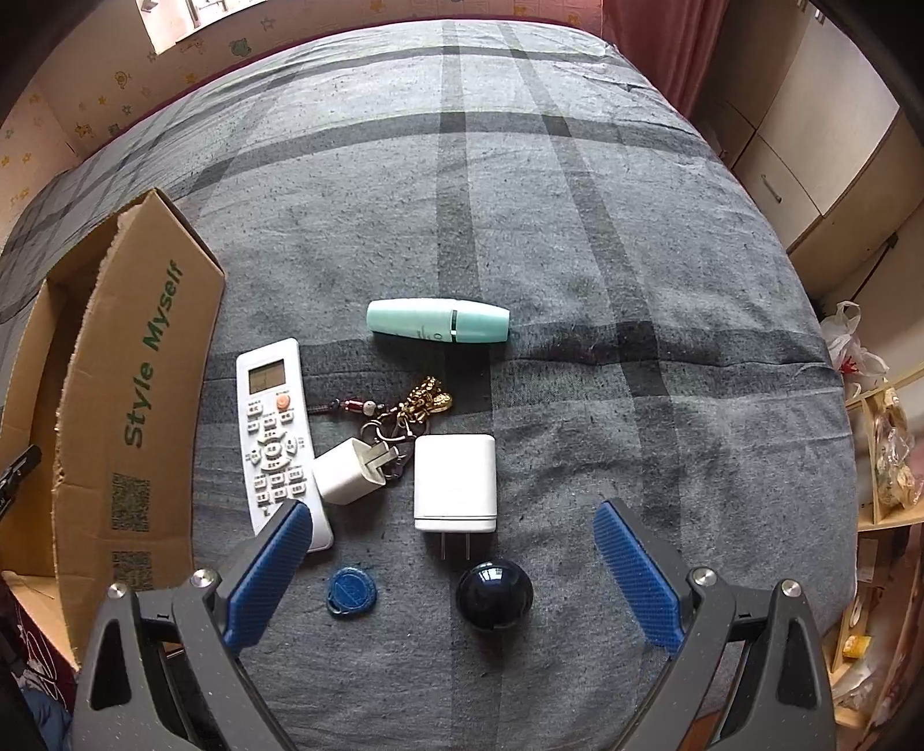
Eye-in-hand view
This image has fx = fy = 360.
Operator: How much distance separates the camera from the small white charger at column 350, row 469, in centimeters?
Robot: The camera is 17.5 cm from the small white charger at column 350, row 469.
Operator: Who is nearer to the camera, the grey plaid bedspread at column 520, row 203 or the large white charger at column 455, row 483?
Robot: the large white charger
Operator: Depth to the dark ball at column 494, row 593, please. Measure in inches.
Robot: The dark ball at column 494, row 593 sits about 5.6 in away.
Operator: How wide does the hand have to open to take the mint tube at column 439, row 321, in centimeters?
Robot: 2.6 cm
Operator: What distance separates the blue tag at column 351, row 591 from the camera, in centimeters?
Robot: 17.0 cm from the camera.
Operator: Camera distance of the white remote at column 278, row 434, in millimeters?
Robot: 191 mm or so.
